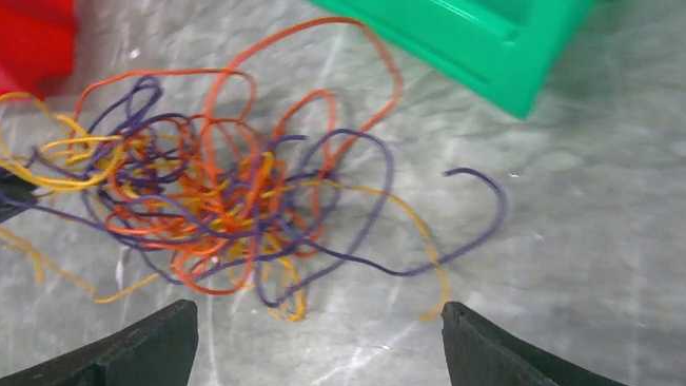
- fingertip distance (the red bin located at (12, 50)): 0.270 metres
- jaw tip to the green plastic bin located at (492, 41) distance: 0.100 metres
